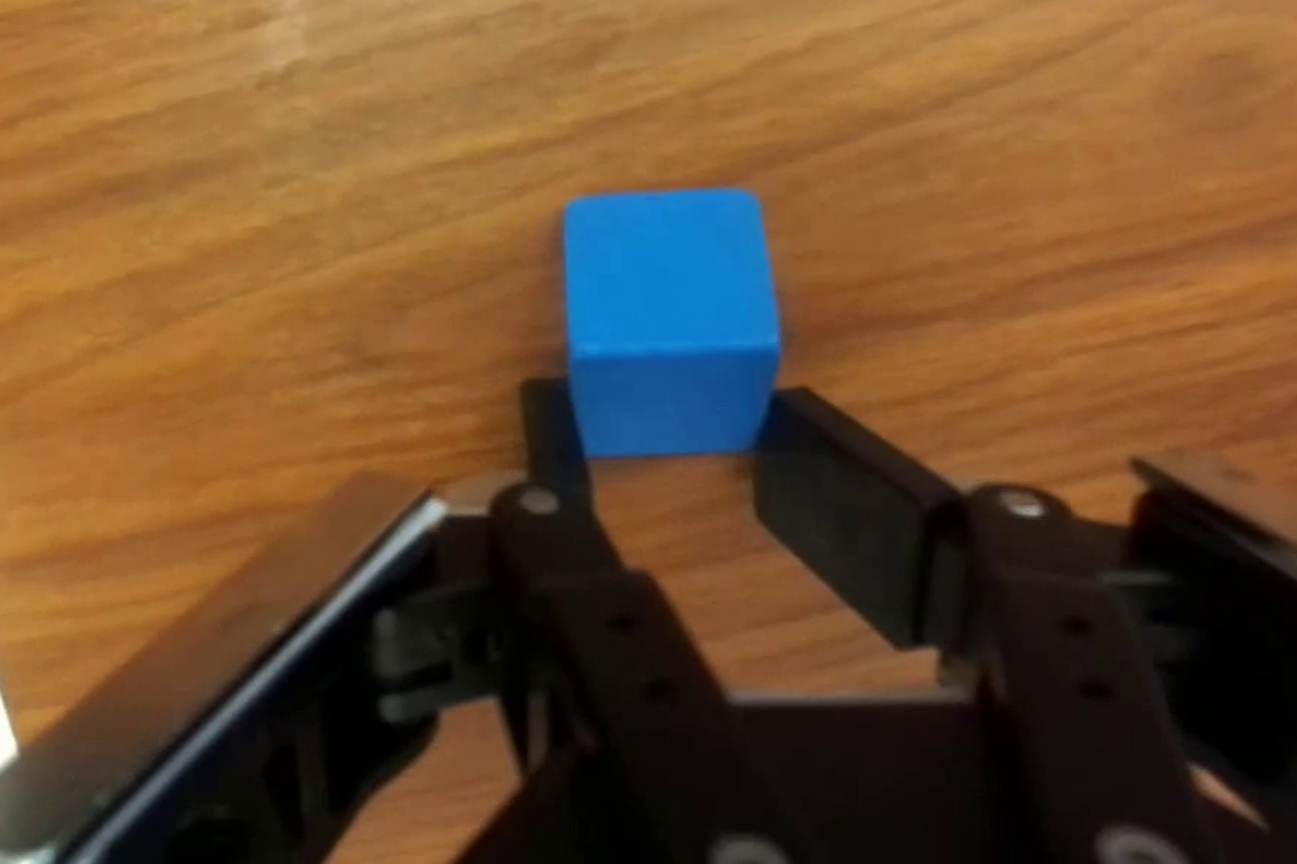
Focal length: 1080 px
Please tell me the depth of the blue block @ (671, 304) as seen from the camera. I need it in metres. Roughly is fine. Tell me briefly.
In camera coordinates, the blue block @ (671, 304) has a depth of 0.14 metres.
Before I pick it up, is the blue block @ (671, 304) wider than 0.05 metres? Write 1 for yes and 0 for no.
0
